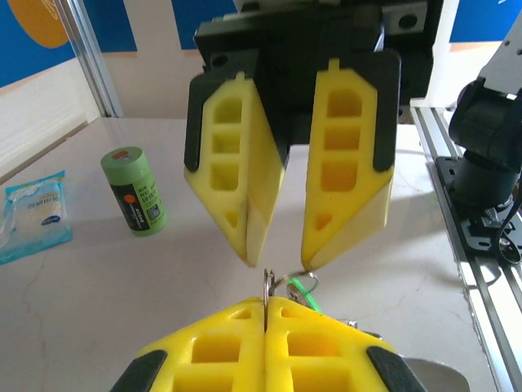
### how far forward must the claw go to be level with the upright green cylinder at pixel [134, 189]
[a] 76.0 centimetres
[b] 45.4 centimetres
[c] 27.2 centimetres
c

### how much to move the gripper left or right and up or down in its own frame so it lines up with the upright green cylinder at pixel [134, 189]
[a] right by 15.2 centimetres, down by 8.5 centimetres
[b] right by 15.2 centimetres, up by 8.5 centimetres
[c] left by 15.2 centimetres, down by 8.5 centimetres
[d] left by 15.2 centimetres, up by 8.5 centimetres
c

